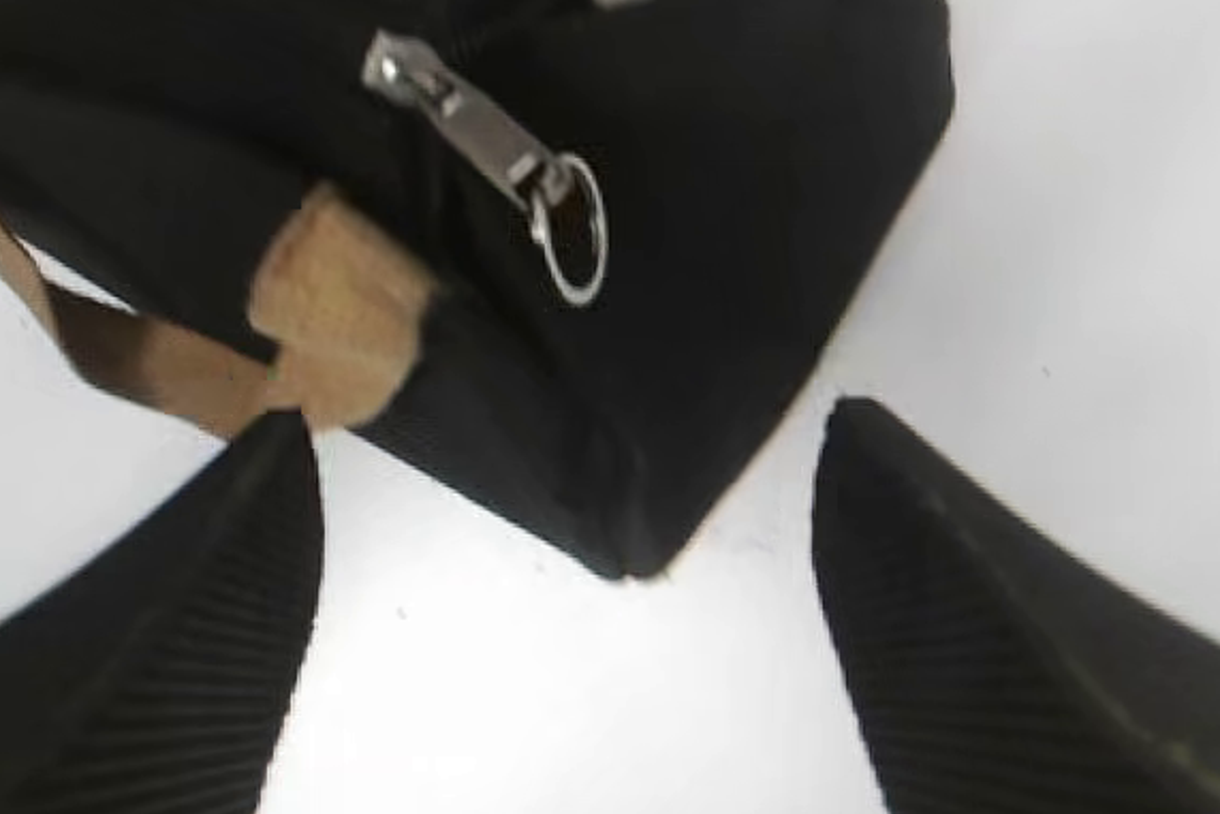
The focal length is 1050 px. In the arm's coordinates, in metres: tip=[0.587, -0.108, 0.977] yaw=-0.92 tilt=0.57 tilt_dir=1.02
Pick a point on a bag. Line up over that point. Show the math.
Bag: at (310, 71)
Spot straight below the gripper: (699, 422)
Offset right in the picture ~ -0.036 m
Offset up in the picture ~ 0.055 m
Picture right, in the arm's axes = (cos(yaw), sin(yaw)) = (cos(-0.92), sin(-0.92)) = (0.606, -0.796)
Picture up, in the arm's axes = (-sin(yaw), cos(yaw)) = (0.796, 0.606)
Move = offset right * picture right + offset up * picture up = -0.036 * (0.606, -0.796) + 0.055 * (0.796, 0.606) = (0.022, 0.062) m
Target = tip + move = (0.587, -0.108) + (0.022, 0.062) = (0.609, -0.046) m
Distance to move = sqrt(0.022**2 + 0.062**2) = 0.066 m
Lined up already (within 0.02 m)? 0.066 >= 0.02, so no
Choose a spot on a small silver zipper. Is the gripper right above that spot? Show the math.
Small silver zipper: at (486, 146)
Spot straight below the gripper: (699, 422)
Offset right in the picture ~ -0.012 m
Offset up in the picture ~ 0.043 m
Picture right, in the arm's axes = (cos(yaw), sin(yaw)) = (cos(-0.92), sin(-0.92)) = (0.606, -0.796)
Picture up, in the arm's axes = (-sin(yaw), cos(yaw)) = (0.796, 0.606)
Move = offset right * picture right + offset up * picture up = -0.012 * (0.606, -0.796) + 0.043 * (0.796, 0.606) = (0.027, 0.036) m
Target = tip + move = (0.587, -0.108) + (0.027, 0.036) = (0.614, -0.072) m
Distance to move = sqrt(0.027**2 + 0.036**2) = 0.045 m
Lined up (within 0.02 m)? 0.045 >= 0.02, so no
